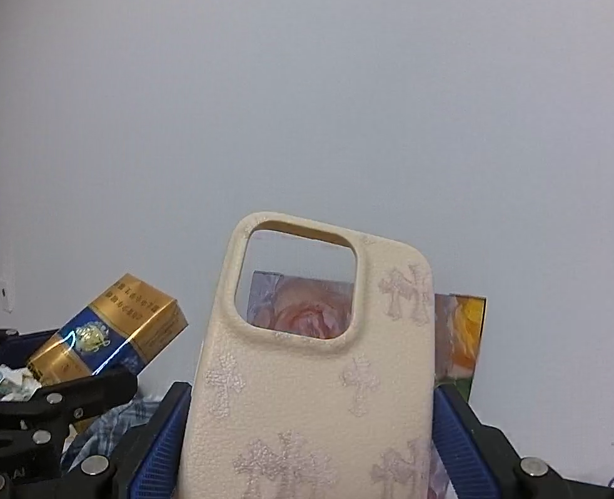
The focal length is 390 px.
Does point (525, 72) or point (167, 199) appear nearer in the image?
point (525, 72)

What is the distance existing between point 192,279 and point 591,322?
0.546 m

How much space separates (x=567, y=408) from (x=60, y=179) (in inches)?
38.25

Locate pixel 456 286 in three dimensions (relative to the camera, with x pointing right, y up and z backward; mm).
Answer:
(171, -40, -415)

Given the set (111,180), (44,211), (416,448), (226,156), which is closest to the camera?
(416,448)

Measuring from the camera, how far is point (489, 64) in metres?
0.380

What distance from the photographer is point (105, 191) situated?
629mm

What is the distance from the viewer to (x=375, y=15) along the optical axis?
0.427m

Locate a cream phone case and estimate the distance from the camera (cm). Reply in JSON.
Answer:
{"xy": [306, 445], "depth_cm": 9.2}

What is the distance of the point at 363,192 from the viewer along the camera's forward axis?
1.482 feet

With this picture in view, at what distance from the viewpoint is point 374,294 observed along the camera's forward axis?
0.122m

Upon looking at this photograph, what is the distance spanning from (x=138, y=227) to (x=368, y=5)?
488 mm

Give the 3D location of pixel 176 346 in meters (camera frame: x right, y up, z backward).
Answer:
(-0.213, -0.154, -0.587)

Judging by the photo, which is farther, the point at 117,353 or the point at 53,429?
the point at 117,353

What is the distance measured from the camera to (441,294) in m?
0.403

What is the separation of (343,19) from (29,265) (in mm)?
869

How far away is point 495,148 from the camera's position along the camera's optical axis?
1.272ft

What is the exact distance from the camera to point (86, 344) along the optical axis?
0.173m
